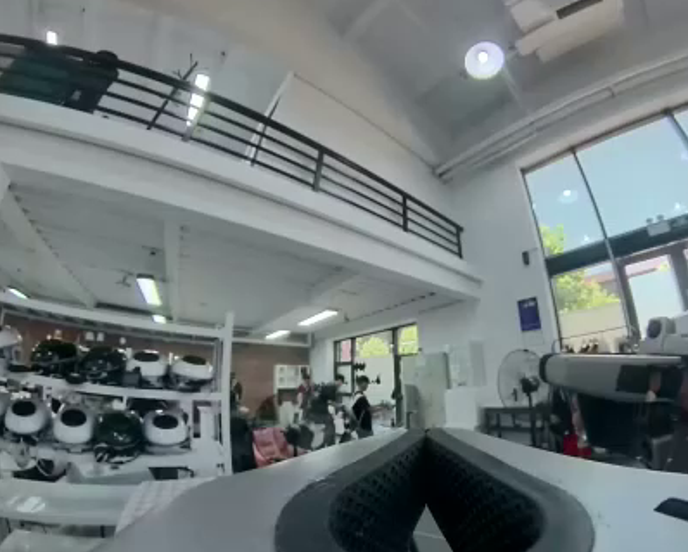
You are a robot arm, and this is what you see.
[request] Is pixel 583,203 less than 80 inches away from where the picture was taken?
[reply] No.
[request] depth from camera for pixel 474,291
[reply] Roughly 3801 millimetres.
